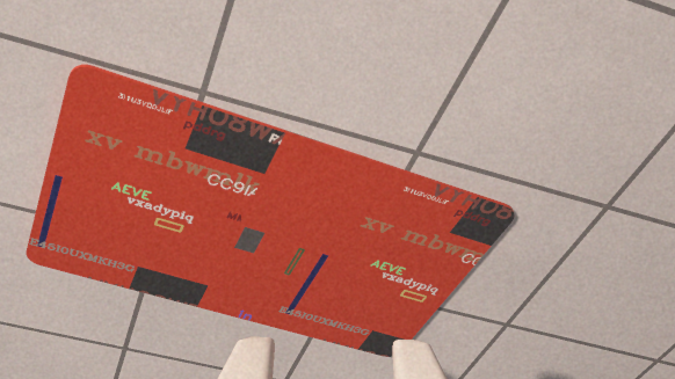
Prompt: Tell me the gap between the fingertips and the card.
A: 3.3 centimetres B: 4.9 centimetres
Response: A

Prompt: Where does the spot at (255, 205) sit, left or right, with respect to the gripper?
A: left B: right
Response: A

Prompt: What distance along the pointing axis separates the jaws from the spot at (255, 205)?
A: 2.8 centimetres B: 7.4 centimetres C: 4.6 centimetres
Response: A

